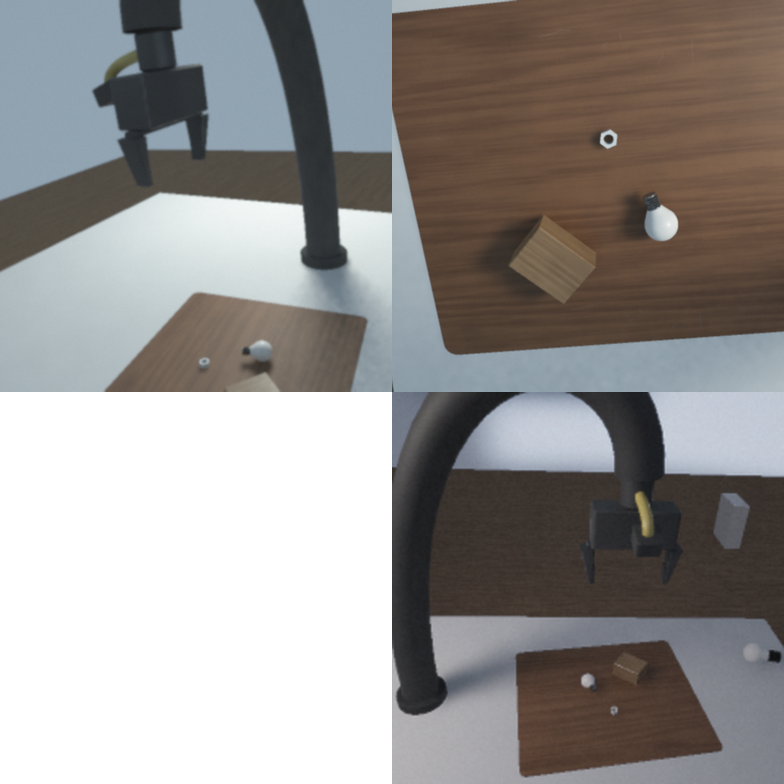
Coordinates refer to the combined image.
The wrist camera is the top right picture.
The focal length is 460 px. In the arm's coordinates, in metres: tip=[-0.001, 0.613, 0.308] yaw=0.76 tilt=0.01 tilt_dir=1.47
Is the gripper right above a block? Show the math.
Block: pixel (553, 260)
Spot straight below the gripper: (605, 138)
Gap right in the picture ≈ -0.042 m
Gap up in the picture ≈ -0.094 m
Picture right, in the arm's axes = (cos(yaw), sin(yaw)) = (cos(0.76), sin(0.76)) = (0.725, 0.689)
Picture up, in the arm's axes = (-sin(yaw), cos(yaw)) = (-0.689, 0.725)
Move = gap right × picture right + gap up × picture up = -0.042 × (0.725, 0.689) + (-0.094) × (-0.689, 0.725) = (0.034, -0.097) m
New position = tip + move = (-0.001, 0.613) + (0.034, -0.097) = (0.033, 0.516) m
Length of the move = √(0.034² + (-0.097)²) = 0.103 m
Lined up (within 0.02 m)? 0.103 ≥ 0.02, so no
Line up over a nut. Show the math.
Nut: pixel (612, 142)
Spot straight below the gripper: (605, 138)
Gap right in the picture ≈ 0.006 m
Gap up in the picture ≈ -0.001 m
Picture right, in the arm's axes = (cos(yaw), sin(yaw)) = (cos(0.76), sin(0.76)) = (0.725, 0.689)
Picture up, in the arm's axes = (-sin(yaw), cos(yaw)) = (-0.689, 0.725)
Move = gap right × picture right + gap up × picture up = 0.006 × (0.725, 0.689) + (-0.001) × (-0.689, 0.725) = (0.005, 0.003) m
New position = tip + move = (-0.001, 0.613) + (0.005, 0.003) = (0.004, 0.616) m
Length of the move = √(0.005² + 0.003²) = 0.006 m
Lined up to begin with (within 0.02 m)? 0.006 < 0.02, so yes
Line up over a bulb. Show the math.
Bulb: pixel (659, 219)
Spot straight below the gripper: (605, 138)
Gap right in the picture ≈ 0.043 m
Gap up in the picture ≈ -0.060 m
Picture right, in the arm's axes = (cos(yaw), sin(yaw)) = (cos(0.76), sin(0.76)) = (0.725, 0.689)
Picture up, in the arm's axes = (-sin(yaw), cos(yaw)) = (-0.689, 0.725)
Move = gap right × picture right + gap up × picture up = 0.043 × (0.725, 0.689) + (-0.060) × (-0.689, 0.725) = (0.073, -0.014) m
New position = tip + move = (-0.001, 0.613) + (0.073, -0.014) = (0.072, 0.599) m
Length of the move = √(0.073² + (-0.014)²) = 0.074 m
Lined up to begin with (within 0.02 m)? 0.074 ≥ 0.02, so no
